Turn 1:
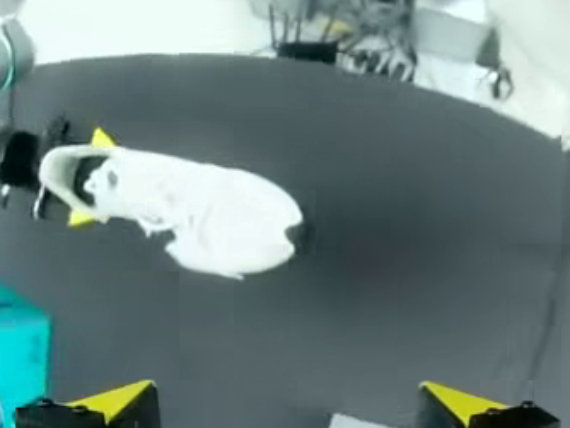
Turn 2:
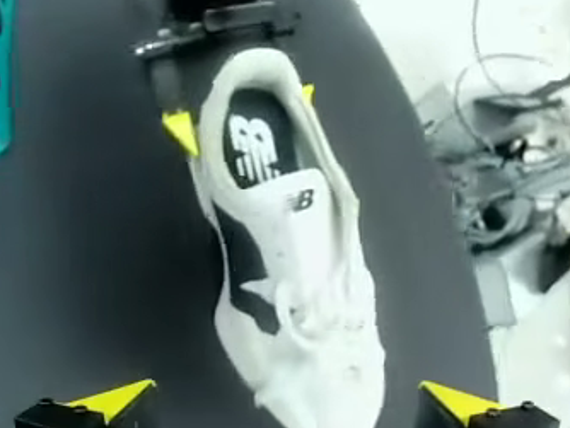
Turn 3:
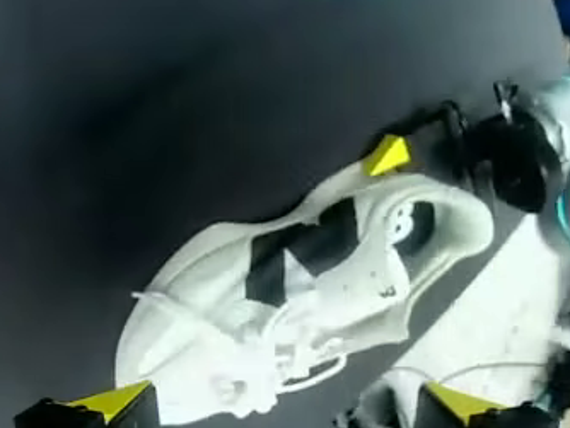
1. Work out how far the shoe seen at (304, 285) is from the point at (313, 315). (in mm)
18 mm.
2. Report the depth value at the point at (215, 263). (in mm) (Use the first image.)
337 mm.
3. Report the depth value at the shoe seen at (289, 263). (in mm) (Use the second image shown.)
206 mm.
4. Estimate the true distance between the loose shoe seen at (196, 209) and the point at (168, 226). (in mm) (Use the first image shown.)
34 mm.
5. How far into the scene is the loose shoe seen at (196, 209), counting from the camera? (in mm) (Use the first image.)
316 mm.
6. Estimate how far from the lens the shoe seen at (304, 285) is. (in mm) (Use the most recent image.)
207 mm.
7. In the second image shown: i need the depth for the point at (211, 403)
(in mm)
256 mm.
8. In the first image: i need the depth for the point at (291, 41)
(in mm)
1130 mm.
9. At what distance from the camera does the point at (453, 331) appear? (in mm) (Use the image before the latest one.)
326 mm.
